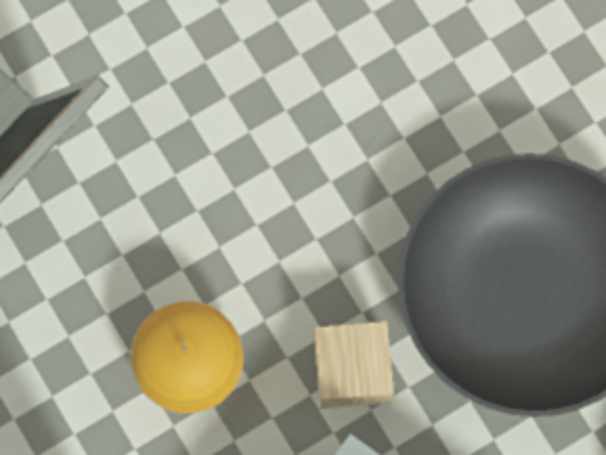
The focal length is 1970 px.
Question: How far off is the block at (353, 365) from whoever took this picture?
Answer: It's 104.2 cm away.

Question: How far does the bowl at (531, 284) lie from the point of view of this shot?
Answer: Estimated at 108.7 cm.

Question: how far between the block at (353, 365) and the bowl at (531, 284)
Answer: The distance is about 11.7 cm.

